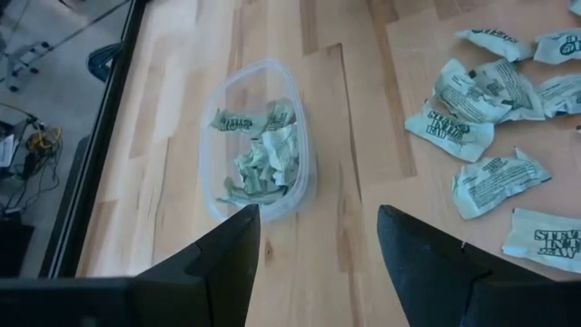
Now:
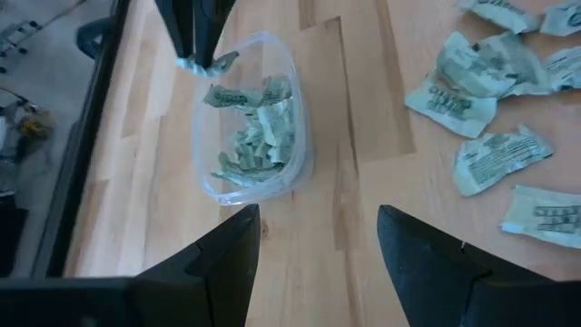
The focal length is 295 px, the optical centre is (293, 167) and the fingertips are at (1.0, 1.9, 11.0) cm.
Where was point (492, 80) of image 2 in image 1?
[489, 106]
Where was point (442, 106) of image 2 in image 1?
[441, 131]
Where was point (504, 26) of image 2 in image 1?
[498, 54]
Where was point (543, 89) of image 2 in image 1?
[538, 115]
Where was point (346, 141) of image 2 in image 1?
[349, 164]
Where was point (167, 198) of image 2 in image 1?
[173, 219]
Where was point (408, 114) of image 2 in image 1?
[408, 138]
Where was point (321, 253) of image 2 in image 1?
[326, 275]
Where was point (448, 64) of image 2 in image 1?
[447, 90]
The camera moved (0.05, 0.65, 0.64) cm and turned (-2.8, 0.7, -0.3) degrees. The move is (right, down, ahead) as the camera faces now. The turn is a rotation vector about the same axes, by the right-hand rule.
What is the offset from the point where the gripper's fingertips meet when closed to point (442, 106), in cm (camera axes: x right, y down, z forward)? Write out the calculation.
Same point in image 1: (441, 131)
Lens distortion: small
Without the rotation = (441, 131) rotated by (2.8, -0.7, 0.3) degrees = (438, 117)
Disparity in y = 117 - 106 = 11 px
Pixels from centre = 117 - 167 = -50 px
Depth = (focal length × move down - pixels from centre × move ahead) / disparity = (295 × 0.65 - (-50) × 0.64) / 11 = (191.75 - (-32)) / 11 = 223.75 / 11 = 20.3 cm
Right of the camera = (x - centre x) × depth / focal length = (442 - 293) × 20.3 / 295 = 10.3 cm
Down from the camera = (y - centre y) × depth / focal length = (106 - 167) × 20.3 / 295 = -4.2 cm
Offset = (right, down, depth) - fingertips = (10.3, -4.2, 20.3) - (1.0, 1.9, 11.0) = (9.3, -6.1, 9.3) cm
Between the fingers? no
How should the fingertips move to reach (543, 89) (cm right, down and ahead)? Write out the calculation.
Same point in image 1: (538, 115)
Lens distortion: small
Without the rotation = (538, 115) rotated by (2.8, -0.7, 0.3) degrees = (535, 102)
Disparity in y = 102 - 89 = 13 px
Pixels from centre = 102 - 167 = -65 px
Depth = (focal length × move down - pixels from centre × move ahead) / disparity = (295 × 0.65 - (-65) × 0.64) / 13 = (191.75 - (-41.6)) / 13 = 233.35 / 13 = 17.9 cm
Right of the camera ≈ 15.4 cm
Down from the camera ≈ -4.8 cm
Offset = (right, down, depth) - fingertips = (15.4, -4.8, 17.9) - (1.0, 1.9, 11.0) = (14.4, -6.7, 6.9) cm
Between the fingers? no
